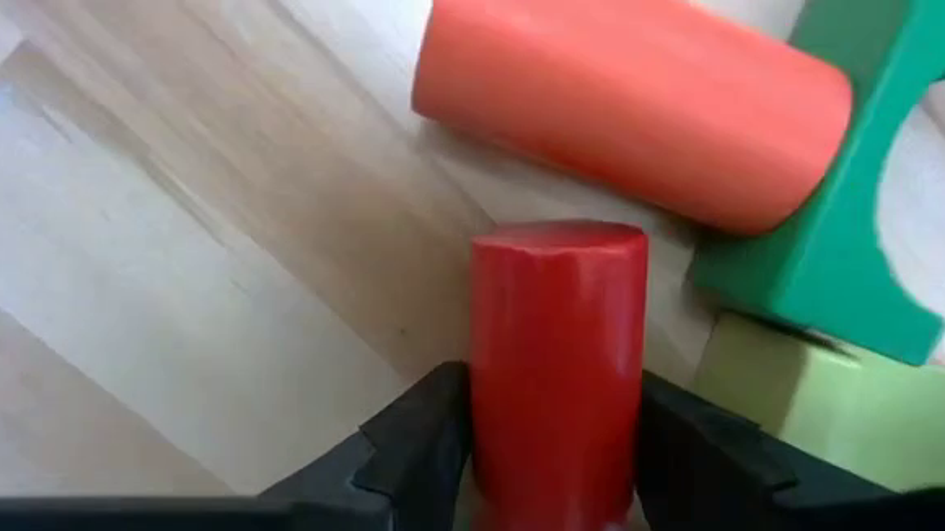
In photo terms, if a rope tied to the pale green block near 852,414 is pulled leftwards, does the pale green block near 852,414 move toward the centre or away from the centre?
toward the centre
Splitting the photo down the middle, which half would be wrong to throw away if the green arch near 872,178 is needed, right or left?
right
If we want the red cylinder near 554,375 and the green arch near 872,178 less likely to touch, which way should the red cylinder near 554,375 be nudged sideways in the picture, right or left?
left
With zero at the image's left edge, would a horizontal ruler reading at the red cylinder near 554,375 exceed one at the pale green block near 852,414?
no
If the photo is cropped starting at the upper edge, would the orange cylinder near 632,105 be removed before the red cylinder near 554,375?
yes
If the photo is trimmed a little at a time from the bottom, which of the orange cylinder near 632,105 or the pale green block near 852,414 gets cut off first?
the pale green block
